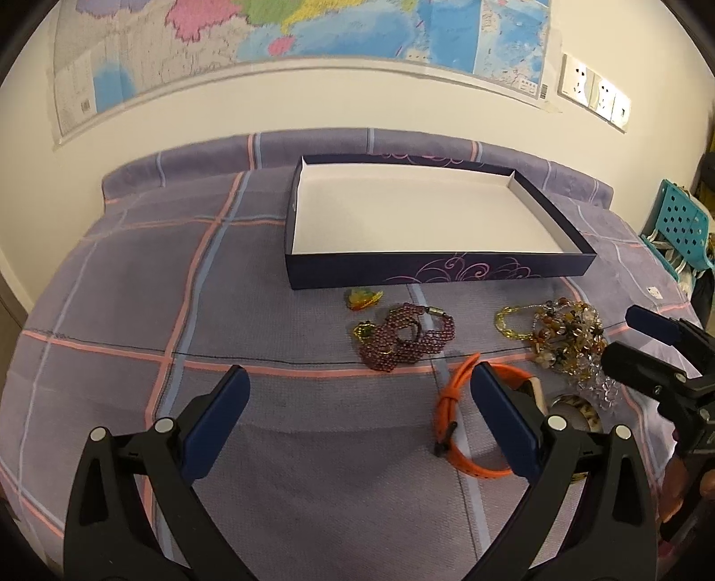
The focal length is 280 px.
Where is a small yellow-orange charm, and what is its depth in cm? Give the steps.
Position in the image: (363, 298)
Endpoints: (346, 299), (380, 299)
Size in the image = 380 - 346 = 34 px
Actual size ~ 2.2 cm
Depth = focal length * actual size / size in the image = 280 * 2.2 / 34 = 18.1 cm
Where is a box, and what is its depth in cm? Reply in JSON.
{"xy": [447, 271], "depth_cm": 19.3}
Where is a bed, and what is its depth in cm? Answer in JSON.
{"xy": [134, 286], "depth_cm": 17.5}
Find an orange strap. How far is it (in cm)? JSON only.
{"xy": [452, 402], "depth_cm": 12.5}
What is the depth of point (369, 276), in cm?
18.8
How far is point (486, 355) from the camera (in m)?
0.16
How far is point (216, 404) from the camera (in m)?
0.08
